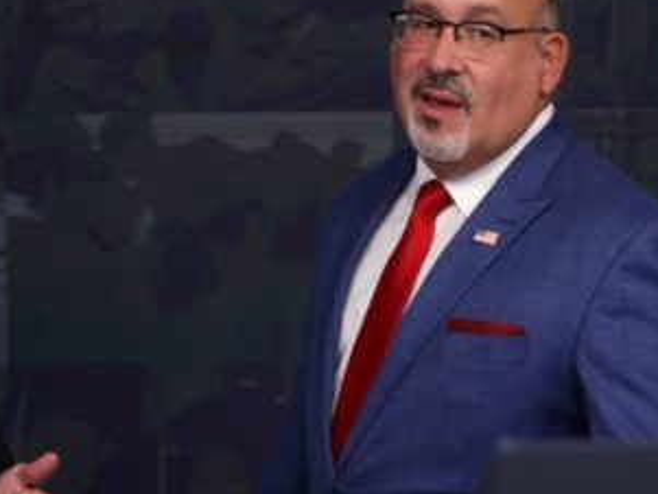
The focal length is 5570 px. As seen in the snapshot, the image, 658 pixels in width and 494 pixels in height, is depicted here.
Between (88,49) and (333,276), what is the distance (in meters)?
2.96

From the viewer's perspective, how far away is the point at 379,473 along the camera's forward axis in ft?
21.9

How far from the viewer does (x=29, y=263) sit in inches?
392

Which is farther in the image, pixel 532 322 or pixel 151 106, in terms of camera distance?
pixel 151 106

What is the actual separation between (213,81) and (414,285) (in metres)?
3.17

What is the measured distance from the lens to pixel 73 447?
32.7 ft

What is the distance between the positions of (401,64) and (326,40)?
308 cm

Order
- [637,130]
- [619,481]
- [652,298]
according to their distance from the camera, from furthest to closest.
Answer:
[637,130]
[652,298]
[619,481]

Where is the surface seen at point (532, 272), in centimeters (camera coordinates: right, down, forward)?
(24, 3, 661)

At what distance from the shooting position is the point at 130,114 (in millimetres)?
9925

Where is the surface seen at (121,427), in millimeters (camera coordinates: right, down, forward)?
(-372, 324, 9993)

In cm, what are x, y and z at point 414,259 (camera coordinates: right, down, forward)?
(10, 1, 682)

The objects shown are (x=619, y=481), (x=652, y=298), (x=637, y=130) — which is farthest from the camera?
(x=637, y=130)

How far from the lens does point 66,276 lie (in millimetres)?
9961

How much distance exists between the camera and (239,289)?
393 inches

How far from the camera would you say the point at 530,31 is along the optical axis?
684 cm

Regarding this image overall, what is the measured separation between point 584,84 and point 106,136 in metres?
0.85

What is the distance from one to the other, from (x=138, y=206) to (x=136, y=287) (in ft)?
0.50

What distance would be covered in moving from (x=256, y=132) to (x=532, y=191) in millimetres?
3198

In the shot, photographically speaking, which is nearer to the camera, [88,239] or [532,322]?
[532,322]

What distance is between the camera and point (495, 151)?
684 centimetres

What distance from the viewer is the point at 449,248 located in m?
6.72

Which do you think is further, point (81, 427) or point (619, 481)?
point (81, 427)
